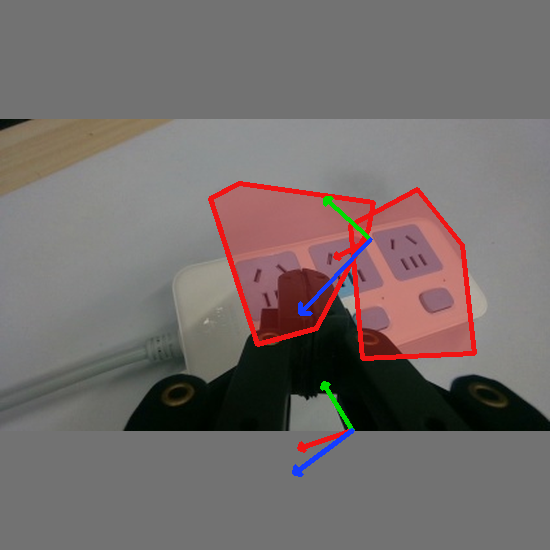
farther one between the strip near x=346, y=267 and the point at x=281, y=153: the point at x=281, y=153
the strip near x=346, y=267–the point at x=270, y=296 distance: 1.8 inches
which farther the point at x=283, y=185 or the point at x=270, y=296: the point at x=283, y=185
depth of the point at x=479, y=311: 6.1 inches
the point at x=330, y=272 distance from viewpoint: 6.0 inches
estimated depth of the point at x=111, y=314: 6.2 inches
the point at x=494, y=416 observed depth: 2.0 inches
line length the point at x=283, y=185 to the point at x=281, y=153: 1.5 inches
